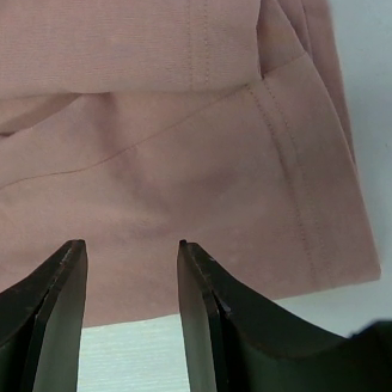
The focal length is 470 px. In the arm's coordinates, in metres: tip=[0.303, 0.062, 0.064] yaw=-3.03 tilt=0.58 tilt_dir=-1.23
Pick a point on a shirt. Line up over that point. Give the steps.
Shirt: at (52, 44)
Spot straight below the gripper: (152, 192)
Gap right in the image ≈ -0.042 m
Gap up in the image ≈ 0.063 m
Image right, in the arm's axes = (cos(yaw), sin(yaw)) = (cos(-3.03), sin(-3.03)) = (-0.994, -0.111)
Image up, in the arm's axes = (-sin(yaw), cos(yaw)) = (0.111, -0.994)
Move = gap right * image right + gap up * image up = -0.042 * (-0.994, -0.111) + 0.063 * (0.111, -0.994) = (0.049, -0.058) m
New position = tip + move = (0.303, 0.062) + (0.049, -0.058) = (0.352, 0.004) m
Length of the move = sqrt(0.049^2 + (-0.058)^2) = 0.076 m
Lined up before the move (within 0.02 m)? 0.076 >= 0.02, so no
